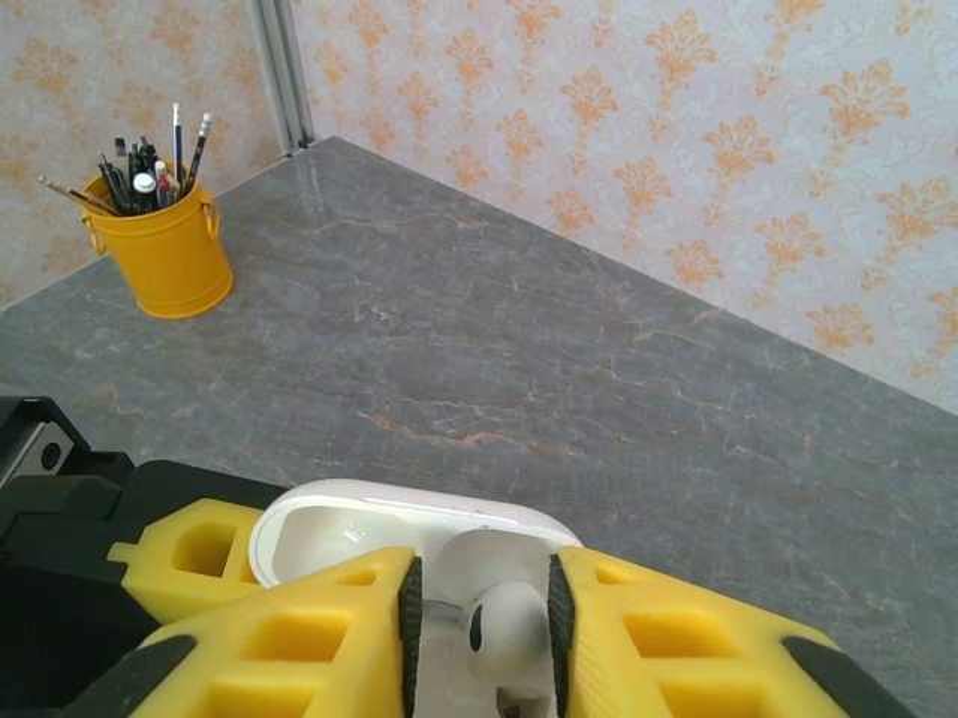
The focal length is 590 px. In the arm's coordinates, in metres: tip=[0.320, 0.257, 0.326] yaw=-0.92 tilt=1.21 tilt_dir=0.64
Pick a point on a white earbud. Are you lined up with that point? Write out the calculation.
White earbud: pixel (505, 617)
Going straight down, the gripper lands at: (487, 574)
Gap right in the image ≈ 0.003 m
Gap up in the image ≈ -0.008 m
Image right, in the arm's axes = (cos(yaw), sin(yaw)) = (cos(-0.92), sin(-0.92)) = (0.606, -0.796)
Image up, in the arm's axes = (-sin(yaw), cos(yaw)) = (0.796, 0.606)
Move = gap right × image right + gap up × image up = 0.003 × (0.606, -0.796) + (-0.008) × (0.796, 0.606) = (-0.005, -0.007) m
New position = tip + move = (0.320, 0.257) + (-0.005, -0.007) = (0.315, 0.250) m
Distance to move = √((-0.005)² + (-0.007)²) = 0.009 m
Lined up (within 0.02 m)? 0.009 < 0.02, so yes
